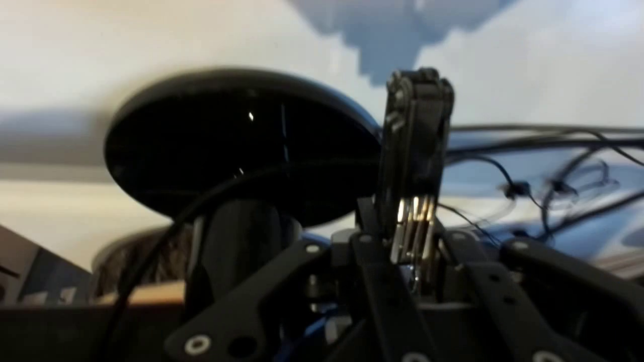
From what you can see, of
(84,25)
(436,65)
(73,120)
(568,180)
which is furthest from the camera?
(568,180)

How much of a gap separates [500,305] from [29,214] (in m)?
0.395

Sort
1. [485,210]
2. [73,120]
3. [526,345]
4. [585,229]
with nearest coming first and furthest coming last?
[526,345], [73,120], [485,210], [585,229]

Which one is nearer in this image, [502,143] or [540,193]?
[502,143]

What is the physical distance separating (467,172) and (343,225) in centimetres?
13.4

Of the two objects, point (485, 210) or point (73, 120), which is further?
point (485, 210)

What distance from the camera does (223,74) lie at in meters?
0.213

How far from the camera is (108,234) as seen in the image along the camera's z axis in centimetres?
37.3

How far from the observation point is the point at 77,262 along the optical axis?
1.386 feet

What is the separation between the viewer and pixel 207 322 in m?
0.089

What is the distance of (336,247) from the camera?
0.129m

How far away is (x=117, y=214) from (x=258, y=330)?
0.310m

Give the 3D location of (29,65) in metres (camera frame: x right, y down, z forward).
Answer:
(-0.164, -0.065, 0.206)

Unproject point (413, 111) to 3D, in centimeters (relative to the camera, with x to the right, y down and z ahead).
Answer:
(2.8, -2.2, 11.6)

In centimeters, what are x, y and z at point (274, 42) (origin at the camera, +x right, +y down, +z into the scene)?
(-2.7, -7.6, 20.1)

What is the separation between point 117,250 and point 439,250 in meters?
0.364

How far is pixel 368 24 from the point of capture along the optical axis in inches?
7.70

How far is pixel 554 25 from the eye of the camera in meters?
0.202

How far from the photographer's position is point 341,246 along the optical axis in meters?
0.130

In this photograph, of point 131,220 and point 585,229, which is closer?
point 131,220

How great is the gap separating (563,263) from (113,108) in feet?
0.823

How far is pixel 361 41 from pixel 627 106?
202 millimetres

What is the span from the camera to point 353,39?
0.202m
